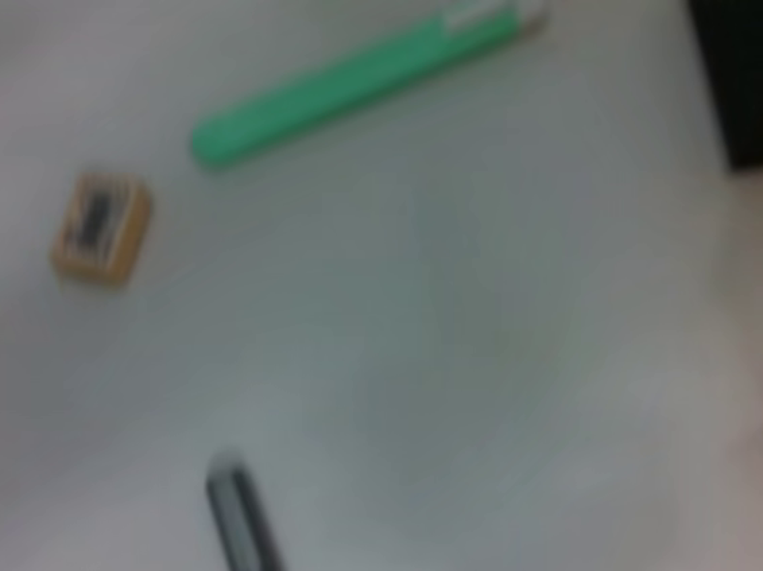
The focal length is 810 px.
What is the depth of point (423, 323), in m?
0.26
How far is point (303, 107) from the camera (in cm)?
27.5
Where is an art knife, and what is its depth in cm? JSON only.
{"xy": [363, 81], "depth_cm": 27.5}
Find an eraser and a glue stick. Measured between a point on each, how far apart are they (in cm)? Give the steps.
Eraser: at (101, 228), depth ≈ 26.4 cm
Glue stick: at (255, 551), depth ≈ 23.7 cm
Gap across the image ≈ 11.1 cm
Depth gap = 26.4 - 23.7 = 2.7 cm
Distance = √(gap across the image² + depth gap²) = √(11.1² + 2.7²) = 11.4 cm
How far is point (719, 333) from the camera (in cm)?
25.4
